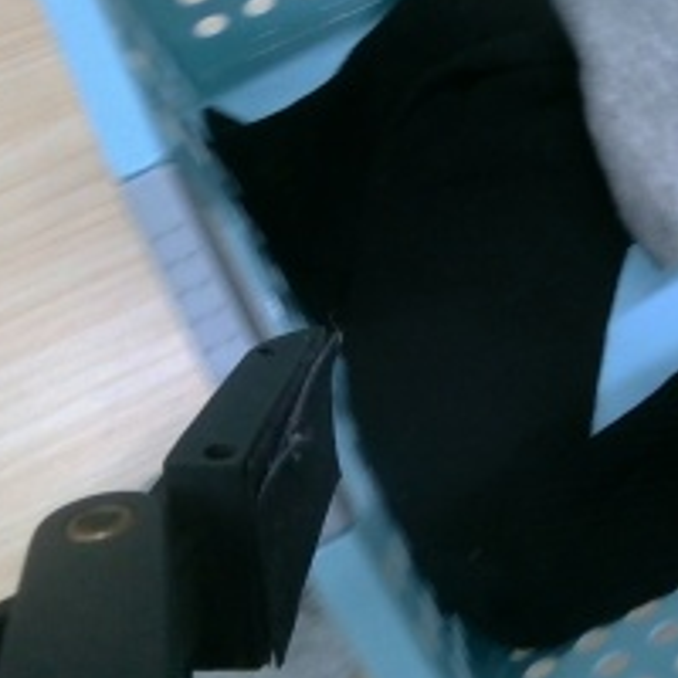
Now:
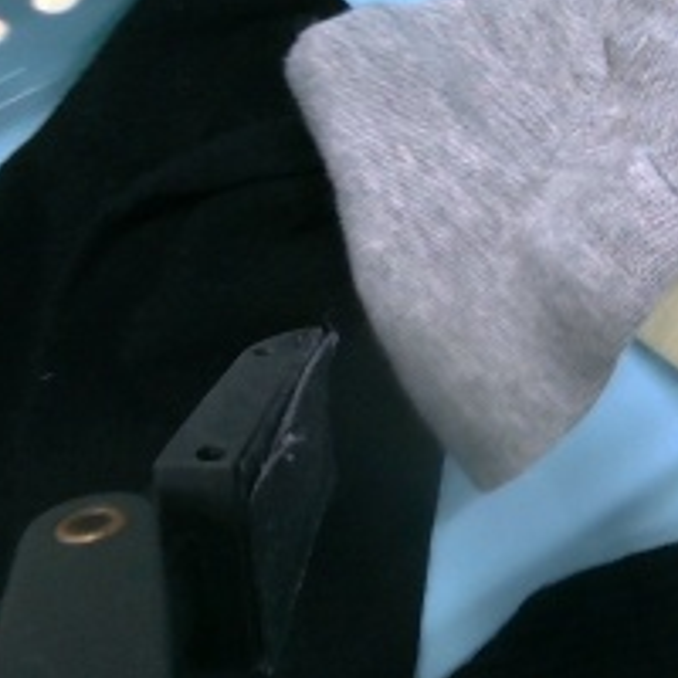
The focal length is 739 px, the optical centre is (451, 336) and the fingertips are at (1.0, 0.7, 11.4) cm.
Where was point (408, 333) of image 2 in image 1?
[626, 154]
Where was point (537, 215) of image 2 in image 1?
out of view
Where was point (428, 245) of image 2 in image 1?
[642, 101]
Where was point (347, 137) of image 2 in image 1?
[595, 31]
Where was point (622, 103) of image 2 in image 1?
out of view
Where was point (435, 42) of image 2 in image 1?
out of view
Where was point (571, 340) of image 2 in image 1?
out of view
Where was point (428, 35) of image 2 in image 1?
out of view
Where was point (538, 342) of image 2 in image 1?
out of view
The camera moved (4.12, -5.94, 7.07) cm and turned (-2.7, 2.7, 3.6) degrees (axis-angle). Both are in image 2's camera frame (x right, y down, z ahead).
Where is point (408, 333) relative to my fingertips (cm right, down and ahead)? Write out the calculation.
In image 1: (626, 154)
Lens distortion: small
With the camera's turn undone = (626, 154) rotated by (2.7, -2.7, -3.6) degrees = (579, 109)
Parallax in y = 109 - 333 = -224 px
Pixels from centre = 109 - 336 = -227 px
Depth = (focal length × move down - pixels from centre × move ahead) / parallax = (739 × (-5.94) - (-227) × 7.07) / (-224) = (-4389.66 - (-1604.89)) / (-224) = -2784.77 / (-224) = 12.4 cm
Right of the camera = (x - centre x) × depth / focal length = (408 - 451) × 12.4 / 739 = -0.7 cm
Down from the camera = (y - centre y) × depth / focal length = (333 - 336) × 12.4 / 739 = -0.1 cm
Offset = (right, down, depth) - fingertips = (-0.7, -0.1, 12.4) - (1.0, 0.7, 11.4) = (-1.7, -0.8, 1.0) cm
Between the fingers? maybe
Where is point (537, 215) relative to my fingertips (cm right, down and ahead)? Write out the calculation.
In image 1: out of view, so can't triangulate
Depth by eye ≈ 12.7 cm
Right of the camera = (x - centre x) × depth / focal length = (537 - 451) × 12.7 / 739 = 1.5 cm
Down from the camera = (y - centre y) × depth / focal length = (215 - 336) × 12.7 / 739 = -2.1 cm
Offset = (right, down, depth) - fingertips = (1.5, -2.1, 12.7) - (1.0, 0.7, 11.4) = (0.5, -2.8, 1.3) cm
Between the fingers? no
